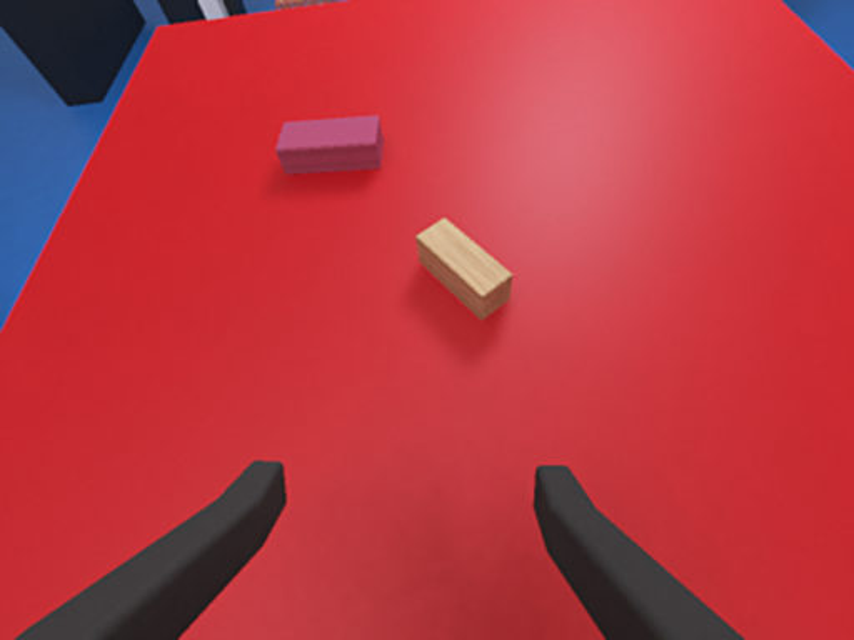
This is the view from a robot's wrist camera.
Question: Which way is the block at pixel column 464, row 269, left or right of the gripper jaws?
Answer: Right

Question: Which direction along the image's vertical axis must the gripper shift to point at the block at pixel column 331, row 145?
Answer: Up

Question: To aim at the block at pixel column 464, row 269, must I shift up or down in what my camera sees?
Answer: Up

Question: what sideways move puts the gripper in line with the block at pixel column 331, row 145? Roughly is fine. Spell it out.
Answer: Seven centimetres to the left

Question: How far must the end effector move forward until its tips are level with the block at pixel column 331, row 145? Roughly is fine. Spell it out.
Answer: Twenty-three centimetres

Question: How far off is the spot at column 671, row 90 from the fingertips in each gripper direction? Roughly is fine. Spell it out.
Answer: Nineteen centimetres to the right, then seventeen centimetres up, then twenty-nine centimetres forward

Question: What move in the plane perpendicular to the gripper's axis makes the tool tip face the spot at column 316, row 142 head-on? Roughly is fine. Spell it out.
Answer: Nine centimetres to the left, then twelve centimetres up

